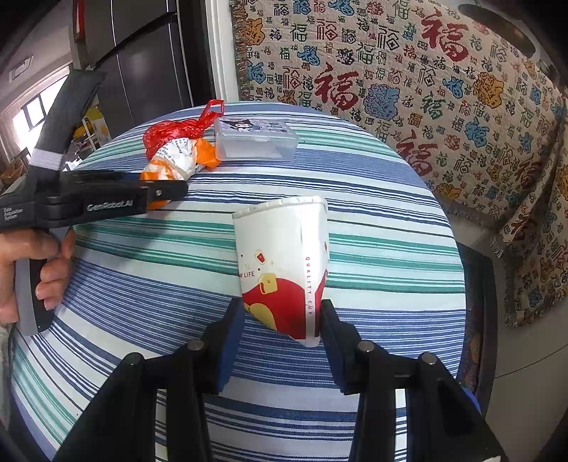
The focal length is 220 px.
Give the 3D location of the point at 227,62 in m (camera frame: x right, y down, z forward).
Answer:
(-0.153, -0.531, 0.451)

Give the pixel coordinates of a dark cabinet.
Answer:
(141, 60)

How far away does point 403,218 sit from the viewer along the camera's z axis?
0.608 ft

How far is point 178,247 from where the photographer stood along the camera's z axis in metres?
0.164

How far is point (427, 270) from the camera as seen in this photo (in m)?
0.151

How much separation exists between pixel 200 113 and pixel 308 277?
0.431m

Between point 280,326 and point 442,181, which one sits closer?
point 280,326

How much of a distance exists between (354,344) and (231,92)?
2.321ft

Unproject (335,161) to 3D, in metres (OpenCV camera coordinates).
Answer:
(0.066, -0.100, 0.240)

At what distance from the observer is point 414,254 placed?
0.525 ft

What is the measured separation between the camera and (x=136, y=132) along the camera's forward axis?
345 millimetres

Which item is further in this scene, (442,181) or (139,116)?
(139,116)

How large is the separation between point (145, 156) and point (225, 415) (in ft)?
1.106

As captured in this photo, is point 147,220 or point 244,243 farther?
point 147,220

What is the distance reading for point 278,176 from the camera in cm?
22.0

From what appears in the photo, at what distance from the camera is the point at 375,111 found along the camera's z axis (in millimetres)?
437

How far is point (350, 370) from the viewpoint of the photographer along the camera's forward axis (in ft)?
0.212

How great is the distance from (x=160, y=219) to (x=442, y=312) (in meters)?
0.256
